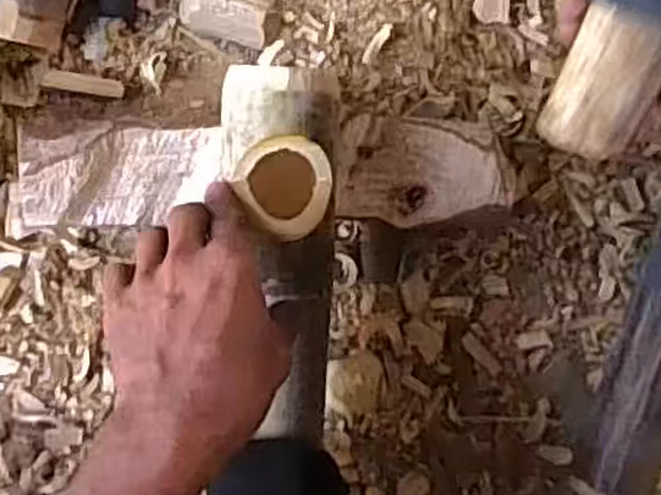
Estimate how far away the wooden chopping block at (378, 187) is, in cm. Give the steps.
Opposite edges: (13, 184), (515, 175)
Actual size ≈ 34.5 cm
Size in the image = √((515 - 13)² + (184 - 175)²) = 502 px
Focal length ≈ 850 px
Distance = focal length · actual size / size in the image = 850 · 34.5 / 502 = 58.4 cm
